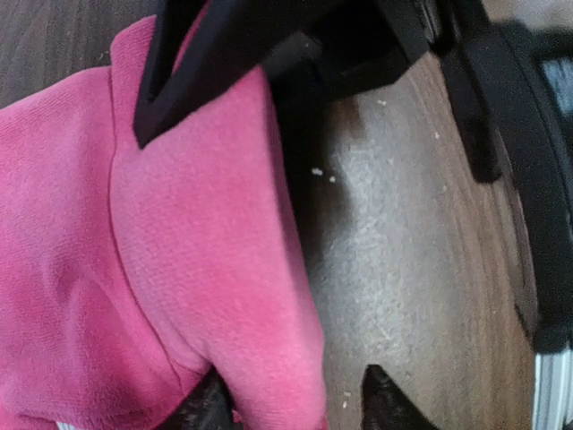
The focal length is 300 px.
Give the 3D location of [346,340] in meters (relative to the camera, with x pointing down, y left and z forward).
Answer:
(0.049, -0.022, 0.118)

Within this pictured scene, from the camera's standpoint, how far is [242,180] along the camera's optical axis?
0.226ft

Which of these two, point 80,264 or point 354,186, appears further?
point 354,186

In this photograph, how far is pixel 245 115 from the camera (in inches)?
2.74

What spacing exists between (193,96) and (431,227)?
11.5 centimetres

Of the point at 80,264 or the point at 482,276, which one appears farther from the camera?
the point at 482,276

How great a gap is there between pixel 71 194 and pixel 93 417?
0.088 meters

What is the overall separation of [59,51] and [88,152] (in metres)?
0.077

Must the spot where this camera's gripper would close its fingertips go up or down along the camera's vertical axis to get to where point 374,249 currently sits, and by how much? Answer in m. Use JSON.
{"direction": "up", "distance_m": 0.042}

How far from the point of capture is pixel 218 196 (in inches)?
2.68

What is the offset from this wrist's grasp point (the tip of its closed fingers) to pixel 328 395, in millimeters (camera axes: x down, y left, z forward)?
(20, -13, 20)

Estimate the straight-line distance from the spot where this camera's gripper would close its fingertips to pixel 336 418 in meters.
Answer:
0.041

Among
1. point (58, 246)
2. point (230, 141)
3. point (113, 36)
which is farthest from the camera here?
point (113, 36)

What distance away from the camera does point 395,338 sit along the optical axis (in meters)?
0.122

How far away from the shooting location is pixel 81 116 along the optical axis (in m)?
0.100

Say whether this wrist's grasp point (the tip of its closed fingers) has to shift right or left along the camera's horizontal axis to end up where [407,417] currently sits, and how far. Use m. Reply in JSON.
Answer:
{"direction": "right", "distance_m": 0.026}

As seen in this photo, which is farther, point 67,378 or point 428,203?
point 428,203

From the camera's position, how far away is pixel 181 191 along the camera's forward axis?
70 mm

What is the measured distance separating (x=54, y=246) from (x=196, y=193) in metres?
0.077

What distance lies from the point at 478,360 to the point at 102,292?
0.588ft

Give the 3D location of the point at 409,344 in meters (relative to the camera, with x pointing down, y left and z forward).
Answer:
(0.055, -0.052, 0.123)

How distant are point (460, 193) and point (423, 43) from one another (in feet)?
0.287

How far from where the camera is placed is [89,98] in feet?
0.333

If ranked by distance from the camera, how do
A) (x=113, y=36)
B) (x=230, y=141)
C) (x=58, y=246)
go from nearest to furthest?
(x=230, y=141) < (x=58, y=246) < (x=113, y=36)

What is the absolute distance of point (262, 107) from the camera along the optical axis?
0.235 ft

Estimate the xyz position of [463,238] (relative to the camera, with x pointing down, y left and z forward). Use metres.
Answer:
(0.007, -0.084, 0.135)

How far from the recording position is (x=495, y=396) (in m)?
0.129
